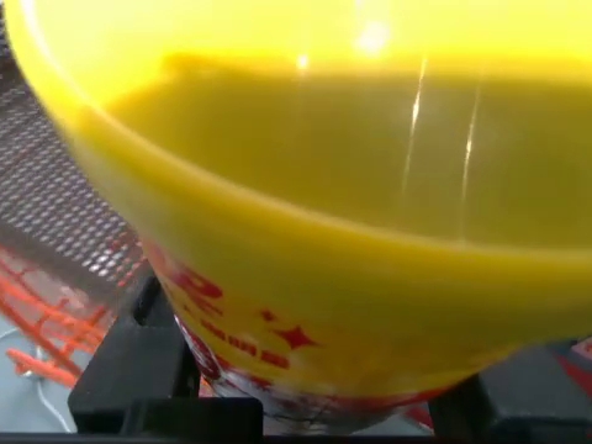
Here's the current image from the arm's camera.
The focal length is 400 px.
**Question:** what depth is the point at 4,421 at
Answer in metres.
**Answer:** 0.943 metres

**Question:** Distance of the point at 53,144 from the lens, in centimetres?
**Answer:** 45.7 centimetres

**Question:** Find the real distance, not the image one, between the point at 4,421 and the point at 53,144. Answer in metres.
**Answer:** 0.879 metres

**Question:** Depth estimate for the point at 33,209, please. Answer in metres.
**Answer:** 0.405 metres

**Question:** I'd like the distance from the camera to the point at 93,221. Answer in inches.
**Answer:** 16.2 inches

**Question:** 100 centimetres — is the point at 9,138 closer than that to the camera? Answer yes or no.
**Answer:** yes

